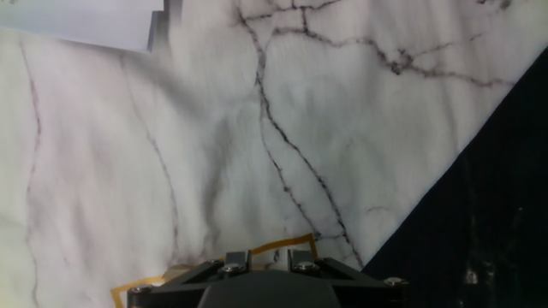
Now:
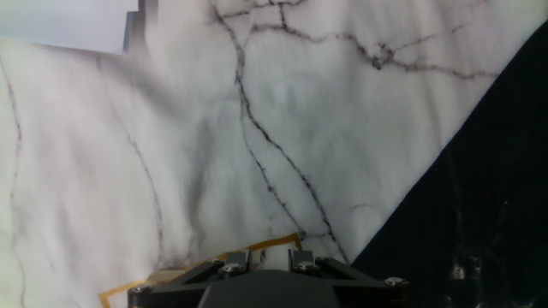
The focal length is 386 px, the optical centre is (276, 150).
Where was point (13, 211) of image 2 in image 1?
[29, 205]
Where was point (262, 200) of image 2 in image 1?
[278, 201]
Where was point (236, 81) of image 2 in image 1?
[256, 83]
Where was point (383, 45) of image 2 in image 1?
[402, 51]
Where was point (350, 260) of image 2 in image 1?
[364, 262]
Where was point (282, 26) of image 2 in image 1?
[304, 30]
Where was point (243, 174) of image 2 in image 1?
[260, 174]
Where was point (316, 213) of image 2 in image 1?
[331, 214]
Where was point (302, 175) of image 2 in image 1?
[319, 177]
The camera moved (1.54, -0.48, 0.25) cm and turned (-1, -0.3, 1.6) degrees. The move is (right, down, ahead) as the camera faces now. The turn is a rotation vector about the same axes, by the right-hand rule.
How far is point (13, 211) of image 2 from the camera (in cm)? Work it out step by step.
Same point in image 1: (29, 205)
Lens distortion: small
With the camera's turn undone = (29, 205) rotated by (1, 0.3, -1.6) degrees = (34, 205)
Shift in x = 34 - 13 = 21 px
Pixels from centre = 34 - 276 = -242 px
Depth = (focal length × move right - pixels from centre × move ahead) / shift = (386 × 1.54 - (-242) × 0.25) / 21 = (594.44 - (-60.5)) / 21 = 654.94 / 21 = 31.2 cm
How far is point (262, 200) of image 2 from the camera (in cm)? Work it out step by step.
Same point in image 1: (278, 201)
Lens distortion: small
With the camera's turn undone = (278, 201) rotated by (1, 0.3, -1.6) degrees = (281, 194)
Shift in x = 281 - 262 = 19 px
Pixels from centre = 281 - 276 = 5 px
Depth = (focal length × move right - pixels from centre × move ahead) / shift = (386 × 1.54 - 5 × 0.25) / 19 = (594.44 - 1.25) / 19 = 593.19 / 19 = 31.2 cm
